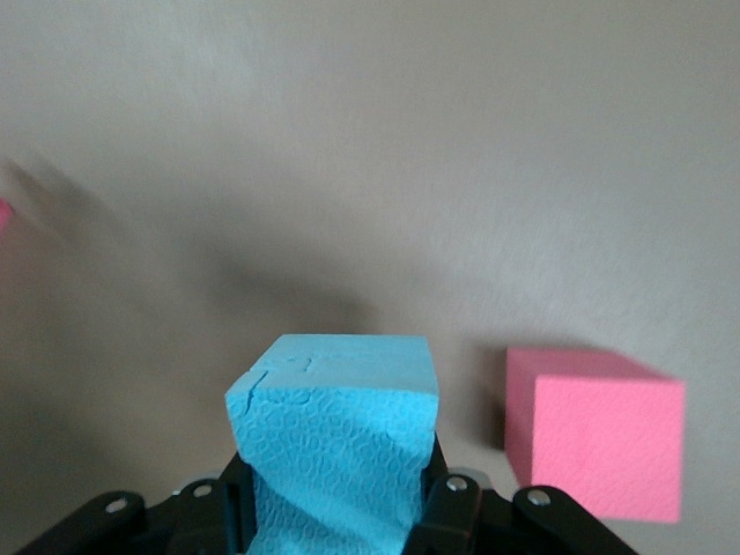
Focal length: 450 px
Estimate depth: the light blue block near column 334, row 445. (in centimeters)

roughly 12.8 centimetres

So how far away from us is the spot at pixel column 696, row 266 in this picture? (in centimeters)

roughly 23.0 centimetres

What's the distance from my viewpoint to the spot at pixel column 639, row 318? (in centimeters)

roughly 23.4 centimetres

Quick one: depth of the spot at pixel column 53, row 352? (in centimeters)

roughly 26.2 centimetres

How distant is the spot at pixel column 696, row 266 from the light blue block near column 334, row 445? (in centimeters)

roughly 21.3 centimetres

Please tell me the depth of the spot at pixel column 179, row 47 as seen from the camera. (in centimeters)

roughly 24.8 centimetres

